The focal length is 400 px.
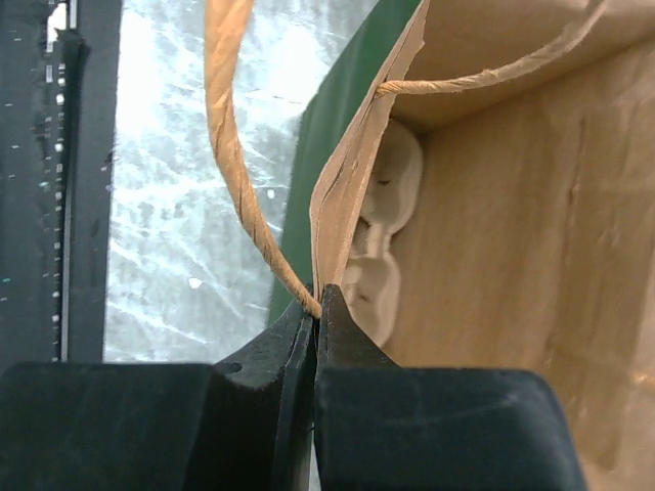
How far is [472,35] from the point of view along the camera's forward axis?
20.9 centimetres

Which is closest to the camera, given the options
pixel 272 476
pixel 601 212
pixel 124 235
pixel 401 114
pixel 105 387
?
pixel 105 387

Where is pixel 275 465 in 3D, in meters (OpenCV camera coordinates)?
(-0.009, 0.035, 0.062)

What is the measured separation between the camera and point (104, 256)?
13.75 inches

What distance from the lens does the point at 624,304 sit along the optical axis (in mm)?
177

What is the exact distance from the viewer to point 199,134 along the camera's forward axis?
351mm

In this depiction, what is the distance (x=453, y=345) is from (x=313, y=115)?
0.202 m

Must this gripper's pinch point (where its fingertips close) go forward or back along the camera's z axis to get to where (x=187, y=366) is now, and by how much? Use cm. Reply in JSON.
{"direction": "back", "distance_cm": 11.6}

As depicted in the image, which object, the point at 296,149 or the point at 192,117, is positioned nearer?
the point at 192,117

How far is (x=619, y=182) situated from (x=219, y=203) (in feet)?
0.972

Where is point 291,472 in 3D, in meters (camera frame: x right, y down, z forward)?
(-0.008, 0.041, 0.071)

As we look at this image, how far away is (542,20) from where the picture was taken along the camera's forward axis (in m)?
0.189

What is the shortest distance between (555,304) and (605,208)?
5.4 centimetres

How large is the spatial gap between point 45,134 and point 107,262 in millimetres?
114

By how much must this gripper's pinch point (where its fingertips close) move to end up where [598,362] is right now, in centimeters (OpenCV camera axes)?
(12.7, 3.7, 3.4)

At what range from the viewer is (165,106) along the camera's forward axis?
340 mm

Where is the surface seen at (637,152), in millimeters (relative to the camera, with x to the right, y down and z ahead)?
(136, -41, 179)

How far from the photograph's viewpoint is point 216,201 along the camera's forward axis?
362mm

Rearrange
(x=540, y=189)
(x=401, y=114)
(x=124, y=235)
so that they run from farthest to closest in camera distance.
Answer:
(x=124, y=235), (x=401, y=114), (x=540, y=189)

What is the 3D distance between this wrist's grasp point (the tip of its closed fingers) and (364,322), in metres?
0.209

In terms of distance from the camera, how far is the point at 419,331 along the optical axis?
31.4cm

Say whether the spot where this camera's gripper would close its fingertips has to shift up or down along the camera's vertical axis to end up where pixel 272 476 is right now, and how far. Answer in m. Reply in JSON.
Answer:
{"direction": "down", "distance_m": 0.018}

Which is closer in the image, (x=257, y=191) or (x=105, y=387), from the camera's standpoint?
(x=105, y=387)

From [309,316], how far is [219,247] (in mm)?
278

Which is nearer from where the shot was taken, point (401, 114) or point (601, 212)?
point (601, 212)

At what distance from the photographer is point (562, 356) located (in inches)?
7.92

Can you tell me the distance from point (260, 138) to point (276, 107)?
0.032m
